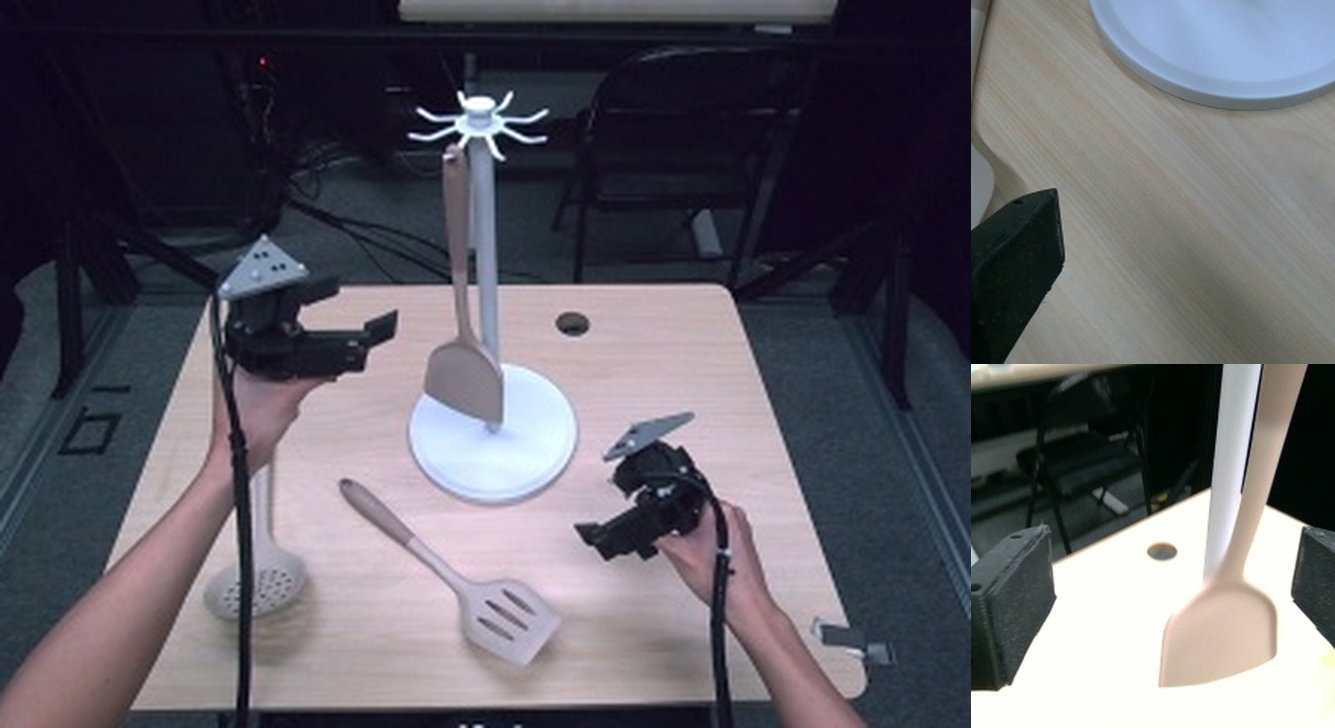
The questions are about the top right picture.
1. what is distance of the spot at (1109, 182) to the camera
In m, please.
~0.188 meters
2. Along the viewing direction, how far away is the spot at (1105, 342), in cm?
~16.3 centimeters
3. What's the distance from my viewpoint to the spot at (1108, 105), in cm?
~20.3 centimeters
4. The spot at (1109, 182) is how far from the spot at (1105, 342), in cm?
~8.2 centimeters
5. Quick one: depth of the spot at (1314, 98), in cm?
~19.0 centimeters
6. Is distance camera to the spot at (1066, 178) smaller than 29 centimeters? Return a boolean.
true
